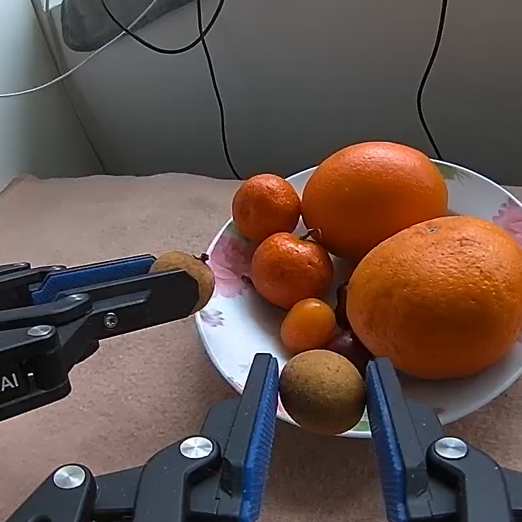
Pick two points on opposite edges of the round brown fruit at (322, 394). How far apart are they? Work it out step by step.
Actual size ≈ 2.5 cm
Edges: (322, 349), (322, 433)
Size in pixels = 433 - 349 = 84 px
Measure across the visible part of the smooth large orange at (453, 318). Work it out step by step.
Actual size ≈ 6.0 cm
Edges: (403, 230), (483, 369)
Size in pixels = sqrt((483 - 403)^2 + (369 - 230)^2) = 160 px
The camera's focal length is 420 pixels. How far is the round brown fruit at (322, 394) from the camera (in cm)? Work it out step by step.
Depth = focal length * actual size / size in pixels = 420 * 2.5 / 84 = 12.5 cm
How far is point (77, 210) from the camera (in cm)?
34.6
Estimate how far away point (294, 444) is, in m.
0.171
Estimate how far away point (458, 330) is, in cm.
13.1
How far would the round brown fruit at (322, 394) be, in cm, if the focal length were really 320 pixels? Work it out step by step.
Depth = focal length * actual size / size in pixels = 320 * 2.5 / 84 = 9.5 cm
